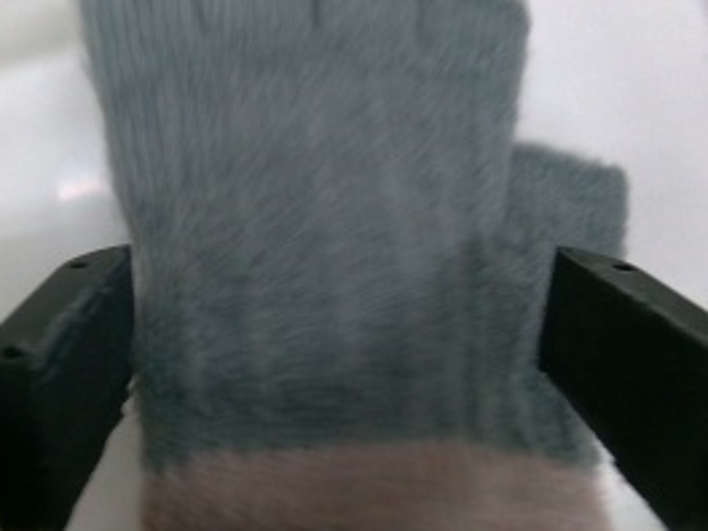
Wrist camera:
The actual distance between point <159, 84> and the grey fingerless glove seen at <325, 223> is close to 4.3 centimeters.
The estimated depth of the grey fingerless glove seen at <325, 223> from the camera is 10.9 centimeters.
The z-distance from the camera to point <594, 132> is 15.3 centimeters.
